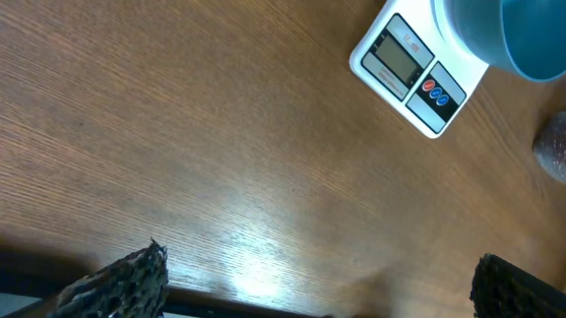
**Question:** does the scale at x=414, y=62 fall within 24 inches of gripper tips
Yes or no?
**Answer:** yes

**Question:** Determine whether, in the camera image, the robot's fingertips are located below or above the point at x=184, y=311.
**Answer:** above

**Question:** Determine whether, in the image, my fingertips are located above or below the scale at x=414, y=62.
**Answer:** below

